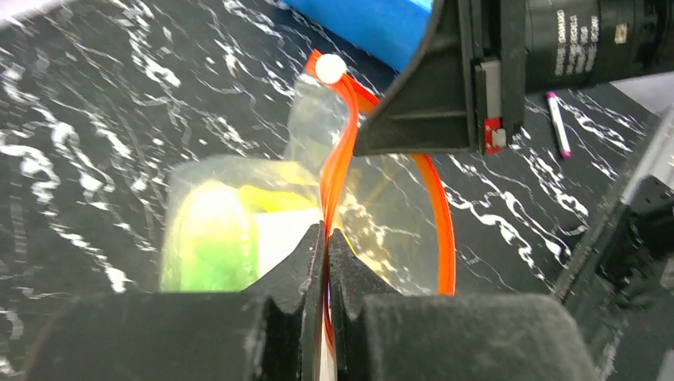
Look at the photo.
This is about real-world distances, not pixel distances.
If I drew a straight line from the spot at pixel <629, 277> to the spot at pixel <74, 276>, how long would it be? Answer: 612 mm.
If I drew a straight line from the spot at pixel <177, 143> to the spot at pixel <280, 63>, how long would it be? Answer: 178 mm.
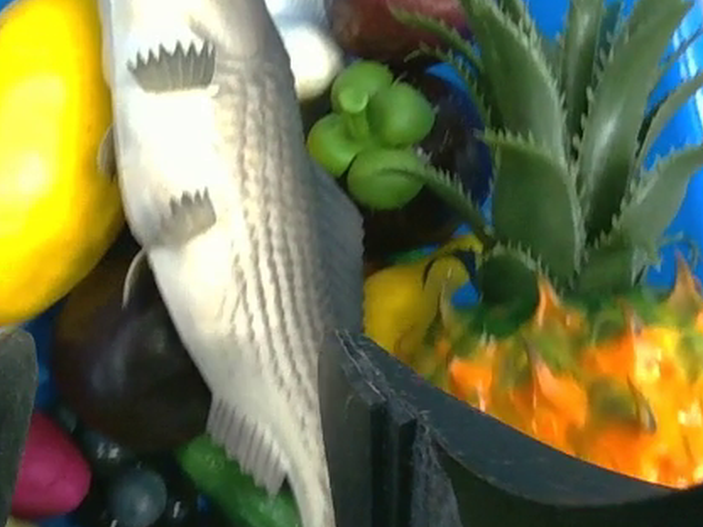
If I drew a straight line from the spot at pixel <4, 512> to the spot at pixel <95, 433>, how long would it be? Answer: 92 mm.
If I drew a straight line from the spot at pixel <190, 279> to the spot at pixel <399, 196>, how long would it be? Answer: 86 mm.
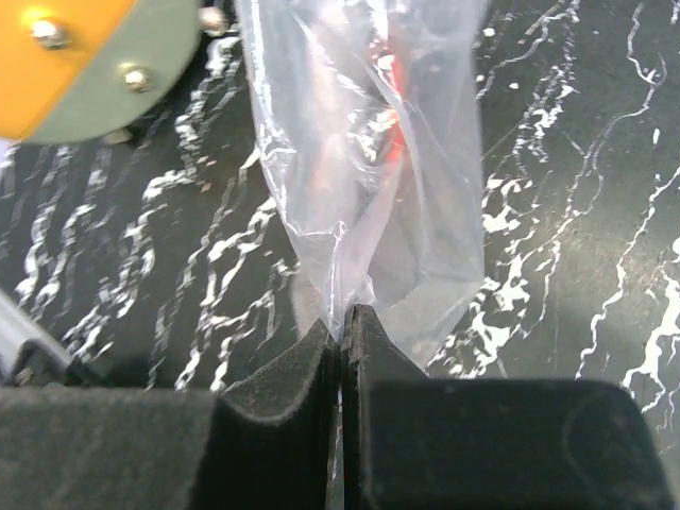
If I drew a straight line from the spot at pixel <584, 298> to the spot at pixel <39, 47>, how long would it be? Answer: 437 mm.
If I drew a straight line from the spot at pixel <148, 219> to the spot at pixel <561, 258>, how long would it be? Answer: 392 mm.
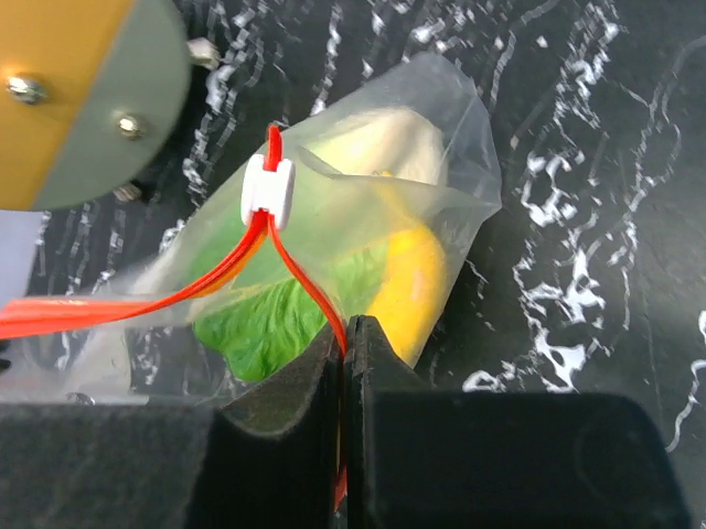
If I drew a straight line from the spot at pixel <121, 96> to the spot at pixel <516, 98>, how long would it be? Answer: 303 mm.
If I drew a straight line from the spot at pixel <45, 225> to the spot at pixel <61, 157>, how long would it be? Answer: 249 mm.
